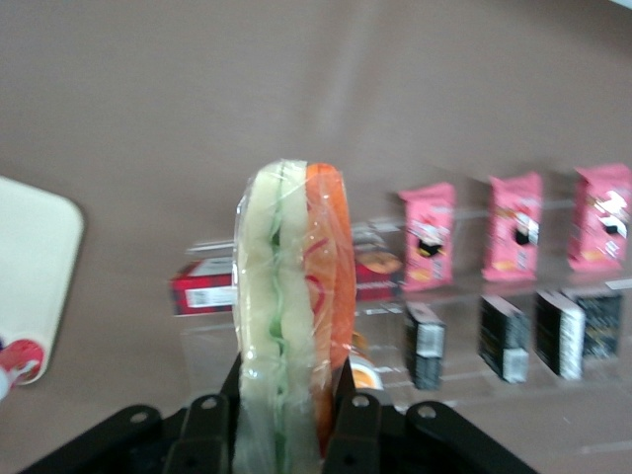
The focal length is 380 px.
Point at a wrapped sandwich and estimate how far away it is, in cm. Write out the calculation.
Location: (294, 311)
Opposite edges: (234, 316), (352, 317)
Span in the image = √((352 - 234)² + (317 - 316)²) = 118 px
Actual span ≈ 4.3 cm
Distance from the camera = focal length · actual span / span in the image = 380 · 4.3 / 118 = 13.8 cm
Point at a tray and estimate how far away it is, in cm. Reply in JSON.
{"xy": [35, 262], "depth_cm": 49.4}
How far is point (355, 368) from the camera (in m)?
0.344
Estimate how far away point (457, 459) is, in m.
0.086
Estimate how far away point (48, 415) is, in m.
0.534
